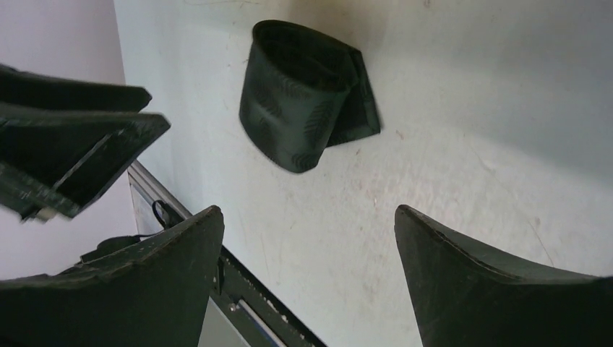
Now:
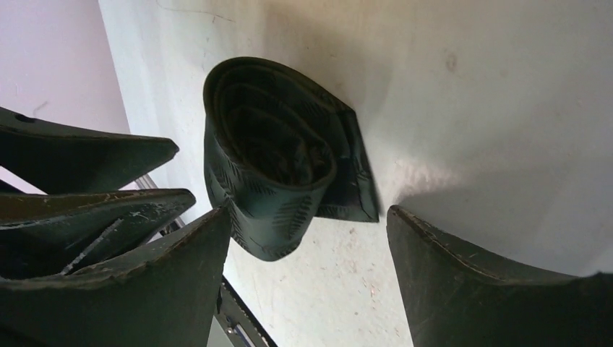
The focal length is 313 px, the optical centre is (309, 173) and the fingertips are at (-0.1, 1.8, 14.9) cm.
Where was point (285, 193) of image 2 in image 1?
[317, 96]
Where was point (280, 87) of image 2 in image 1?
[304, 42]
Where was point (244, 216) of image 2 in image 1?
[279, 126]
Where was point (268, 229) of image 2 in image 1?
[299, 135]
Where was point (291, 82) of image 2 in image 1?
[312, 37]
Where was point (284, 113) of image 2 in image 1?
[306, 62]
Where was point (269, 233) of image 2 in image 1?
[300, 139]
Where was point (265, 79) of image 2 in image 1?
[292, 37]
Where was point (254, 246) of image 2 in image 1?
[284, 155]
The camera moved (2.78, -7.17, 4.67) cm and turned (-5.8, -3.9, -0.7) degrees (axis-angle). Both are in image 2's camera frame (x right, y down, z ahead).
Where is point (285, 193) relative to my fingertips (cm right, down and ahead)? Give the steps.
In image 1: (317, 96)
Lens distortion: small
Corrected for the turn = (317, 96) rotated by (5.8, 3.9, 0.7) degrees = (340, 61)
Parallax in y = 61 − 193 = -132 px
Pixels from centre = 61 − 173 = -112 px
Depth = (focal length × move down − pixels from centre × move ahead) / parallax = (313 × (-7.17) − (-112) × 4.67) / (-132) = (-2244.21 − (-523.04)) / (-132) = -1721.17 / (-132) = 13.0 cm
Right of the camera = (x − centre x) × depth / focal length = (285 − 309) × 13.0 / 313 = -1.0 cm
Down from the camera = (y − centre y) × depth / focal length = (193 − 173) × 13.0 / 313 = 0.8 cm
From the fingertips = (right, down, depth) − fingertips = (-1.0, 0.8, 13.0) − (-0.1, 1.8, 14.9) = (-0.9, -1.0, -1.9) cm
Between the fingers? no
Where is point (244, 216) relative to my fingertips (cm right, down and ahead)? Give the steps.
In image 1: (279, 126)
Lens distortion: small
Corrected for the turn = (279, 126) rotated by (5.8, 3.9, 0.7) degrees = (301, 93)
Parallax in y = 93 − 216 = -123 px
Pixels from centre = 93 − 173 = -80 px
Depth = (focal length × move down − pixels from centre × move ahead) / parallax = (313 × (-7.17) − (-80) × 4.67) / (-123) = (-2244.21 − (-373.6)) / (-123) = -1870.61 / (-123) = 15.2 cm
Right of the camera = (x − centre x) × depth / focal length = (244 − 309) × 15.2 / 313 = -3.2 cm
Down from the camera = (y − centre y) × depth / focal length = (216 − 173) × 15.2 / 313 = 2.1 cm
From the fingertips = (right, down, depth) − fingertips = (-3.2, 2.1, 15.2) − (-0.1, 1.8, 14.9) = (-3.1, 0.3, 0.3) cm
Between the fingers? maybe
